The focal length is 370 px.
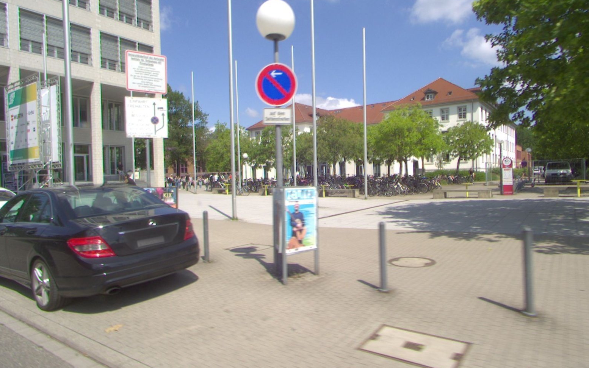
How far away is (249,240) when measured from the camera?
358 inches

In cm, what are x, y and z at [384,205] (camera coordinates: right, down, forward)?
(443, 100, 1800)

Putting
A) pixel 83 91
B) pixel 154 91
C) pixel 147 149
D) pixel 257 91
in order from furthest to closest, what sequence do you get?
1. pixel 147 149
2. pixel 83 91
3. pixel 154 91
4. pixel 257 91

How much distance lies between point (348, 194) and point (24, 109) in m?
17.2

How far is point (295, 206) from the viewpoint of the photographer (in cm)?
509

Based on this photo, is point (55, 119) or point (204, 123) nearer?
point (55, 119)

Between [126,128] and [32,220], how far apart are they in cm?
3611

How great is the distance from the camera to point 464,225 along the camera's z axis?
9993 mm

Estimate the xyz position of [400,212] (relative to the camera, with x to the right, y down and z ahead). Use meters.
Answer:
(4.10, 1.07, 14.12)

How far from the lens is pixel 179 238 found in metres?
4.97

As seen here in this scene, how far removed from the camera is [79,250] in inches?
169

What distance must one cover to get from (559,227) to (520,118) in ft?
16.0

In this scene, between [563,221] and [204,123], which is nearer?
[563,221]

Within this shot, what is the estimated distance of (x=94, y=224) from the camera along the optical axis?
443 centimetres

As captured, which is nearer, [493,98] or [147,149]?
[493,98]

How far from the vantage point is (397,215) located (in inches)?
517

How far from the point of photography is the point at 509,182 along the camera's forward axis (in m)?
20.5

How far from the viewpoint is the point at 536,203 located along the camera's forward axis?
14.6 metres

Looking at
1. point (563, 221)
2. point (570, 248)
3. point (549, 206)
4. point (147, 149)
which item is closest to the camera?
point (570, 248)

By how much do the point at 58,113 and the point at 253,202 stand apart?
993cm

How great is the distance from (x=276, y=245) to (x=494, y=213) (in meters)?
7.91

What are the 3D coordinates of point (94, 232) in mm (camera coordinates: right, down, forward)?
(-2209, 512, 4252)

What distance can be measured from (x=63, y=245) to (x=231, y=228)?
7.05m
